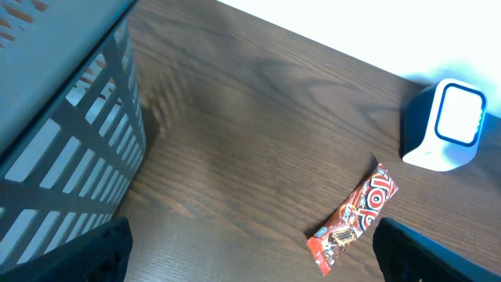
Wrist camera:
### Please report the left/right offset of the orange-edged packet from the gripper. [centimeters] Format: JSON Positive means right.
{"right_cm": 13.8}

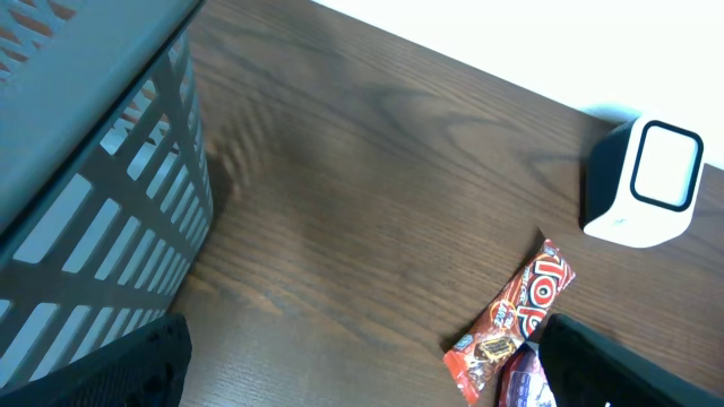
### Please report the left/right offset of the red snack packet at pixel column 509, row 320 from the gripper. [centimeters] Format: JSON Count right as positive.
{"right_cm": 13.8}

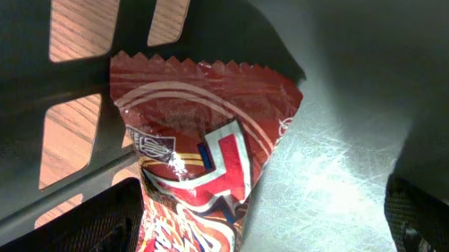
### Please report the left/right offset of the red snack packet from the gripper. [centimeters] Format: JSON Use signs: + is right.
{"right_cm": -1.4}

